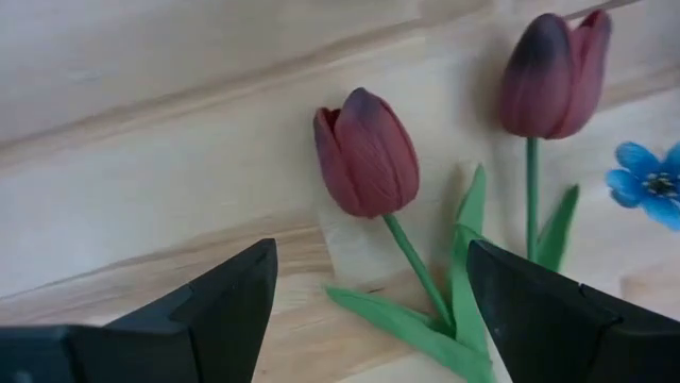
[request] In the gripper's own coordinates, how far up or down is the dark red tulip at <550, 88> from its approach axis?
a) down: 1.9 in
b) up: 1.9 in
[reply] b
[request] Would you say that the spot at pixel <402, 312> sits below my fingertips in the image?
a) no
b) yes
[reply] b
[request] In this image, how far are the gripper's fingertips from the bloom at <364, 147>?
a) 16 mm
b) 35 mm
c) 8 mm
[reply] b
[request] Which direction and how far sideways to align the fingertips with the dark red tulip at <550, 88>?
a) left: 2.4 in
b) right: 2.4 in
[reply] b
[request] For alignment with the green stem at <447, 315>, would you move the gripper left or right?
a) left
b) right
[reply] b
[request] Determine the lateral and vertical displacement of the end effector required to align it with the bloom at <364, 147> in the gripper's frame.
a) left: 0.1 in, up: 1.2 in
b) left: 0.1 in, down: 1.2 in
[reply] a
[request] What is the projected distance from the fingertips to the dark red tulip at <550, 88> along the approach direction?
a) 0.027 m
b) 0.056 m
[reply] a
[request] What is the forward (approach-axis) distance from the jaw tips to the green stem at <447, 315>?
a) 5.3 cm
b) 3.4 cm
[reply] b
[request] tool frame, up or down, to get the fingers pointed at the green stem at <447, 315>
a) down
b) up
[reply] a
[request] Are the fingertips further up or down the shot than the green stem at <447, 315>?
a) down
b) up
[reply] b
